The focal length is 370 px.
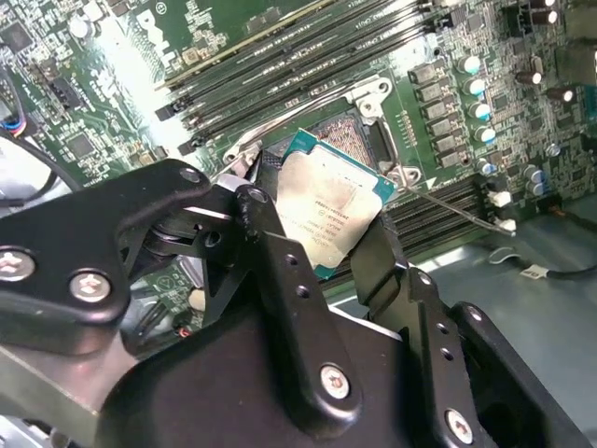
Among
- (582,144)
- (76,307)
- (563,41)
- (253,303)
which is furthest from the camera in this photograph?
(582,144)

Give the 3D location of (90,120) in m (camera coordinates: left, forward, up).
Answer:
(0.116, 0.205, 0.056)

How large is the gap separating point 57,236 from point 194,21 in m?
0.158

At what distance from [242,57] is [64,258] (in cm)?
15.7

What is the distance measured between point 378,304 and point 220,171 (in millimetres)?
132

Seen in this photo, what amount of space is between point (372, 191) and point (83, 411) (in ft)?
0.384

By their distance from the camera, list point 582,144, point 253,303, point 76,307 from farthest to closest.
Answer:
point 582,144 > point 253,303 > point 76,307

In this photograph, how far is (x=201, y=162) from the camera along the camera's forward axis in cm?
21.8

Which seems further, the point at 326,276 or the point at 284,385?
the point at 326,276

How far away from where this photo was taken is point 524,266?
21.6 centimetres

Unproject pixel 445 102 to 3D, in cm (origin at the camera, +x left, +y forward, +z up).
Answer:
(-8.3, 20.6, 6.7)

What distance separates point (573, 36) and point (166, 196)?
0.217 meters

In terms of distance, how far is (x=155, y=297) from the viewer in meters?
0.278

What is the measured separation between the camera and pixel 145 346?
30.0cm

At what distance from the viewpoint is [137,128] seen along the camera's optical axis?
208mm

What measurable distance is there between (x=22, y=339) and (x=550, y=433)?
107mm

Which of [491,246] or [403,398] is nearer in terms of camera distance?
[403,398]

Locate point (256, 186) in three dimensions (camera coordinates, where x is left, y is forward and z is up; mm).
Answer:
(14, 130, 12)

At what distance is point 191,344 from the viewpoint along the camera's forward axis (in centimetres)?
6.6

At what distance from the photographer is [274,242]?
0.092 metres

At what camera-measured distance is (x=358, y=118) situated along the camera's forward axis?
205mm

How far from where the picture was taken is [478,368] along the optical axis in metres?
0.105

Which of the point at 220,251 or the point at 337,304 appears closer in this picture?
the point at 220,251
